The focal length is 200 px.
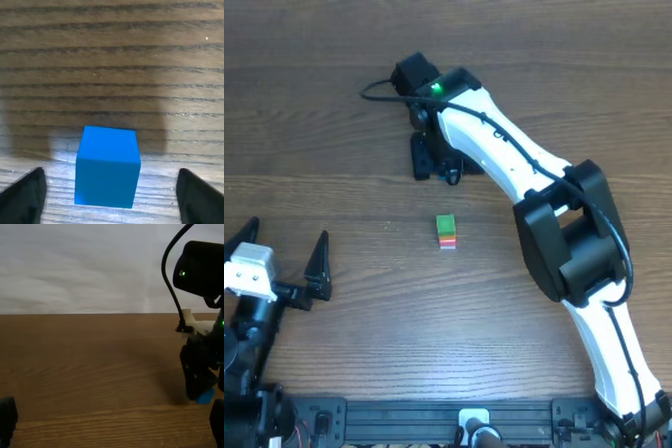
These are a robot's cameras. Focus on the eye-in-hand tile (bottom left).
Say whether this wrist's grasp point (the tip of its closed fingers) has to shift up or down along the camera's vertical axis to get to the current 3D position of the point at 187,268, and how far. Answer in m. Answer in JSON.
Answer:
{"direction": "up", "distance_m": 0.120}

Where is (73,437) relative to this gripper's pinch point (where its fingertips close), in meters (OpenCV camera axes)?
(-0.052, 0.102, 0.176)

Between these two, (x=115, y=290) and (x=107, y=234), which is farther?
(x=115, y=290)

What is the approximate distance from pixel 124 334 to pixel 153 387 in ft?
0.640

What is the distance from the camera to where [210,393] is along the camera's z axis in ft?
1.099

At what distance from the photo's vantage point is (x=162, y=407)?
1.083ft

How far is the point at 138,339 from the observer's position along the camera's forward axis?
1.705 feet

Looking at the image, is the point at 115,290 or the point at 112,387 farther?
the point at 115,290

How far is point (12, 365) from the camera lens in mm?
394

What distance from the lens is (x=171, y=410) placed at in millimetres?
325

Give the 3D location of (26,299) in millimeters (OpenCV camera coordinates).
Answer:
(-248, -107, 583)

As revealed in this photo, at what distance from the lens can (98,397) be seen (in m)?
0.337

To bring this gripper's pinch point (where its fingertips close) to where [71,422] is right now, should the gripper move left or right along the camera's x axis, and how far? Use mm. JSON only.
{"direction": "left", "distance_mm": 58}

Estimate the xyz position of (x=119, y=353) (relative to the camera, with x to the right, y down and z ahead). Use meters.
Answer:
(0.016, 0.040, 0.458)

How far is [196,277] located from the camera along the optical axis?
0.814 ft

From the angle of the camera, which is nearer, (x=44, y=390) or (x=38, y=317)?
(x=44, y=390)

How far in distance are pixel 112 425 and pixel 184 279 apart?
0.226 m

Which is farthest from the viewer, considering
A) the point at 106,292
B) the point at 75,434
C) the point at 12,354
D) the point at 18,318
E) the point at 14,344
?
the point at 106,292

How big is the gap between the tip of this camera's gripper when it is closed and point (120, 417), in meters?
0.228

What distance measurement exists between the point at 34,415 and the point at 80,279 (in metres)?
0.407

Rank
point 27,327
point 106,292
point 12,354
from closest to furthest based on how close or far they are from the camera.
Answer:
1. point 12,354
2. point 27,327
3. point 106,292

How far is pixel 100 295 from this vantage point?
0.625 meters

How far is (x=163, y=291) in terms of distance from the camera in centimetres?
65.5

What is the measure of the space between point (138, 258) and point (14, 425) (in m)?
0.575

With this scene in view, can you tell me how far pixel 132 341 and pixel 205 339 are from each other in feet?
0.780

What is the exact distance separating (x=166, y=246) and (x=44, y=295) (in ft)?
1.259

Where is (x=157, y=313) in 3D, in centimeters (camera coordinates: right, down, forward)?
(15.3, -7.7, 68.5)
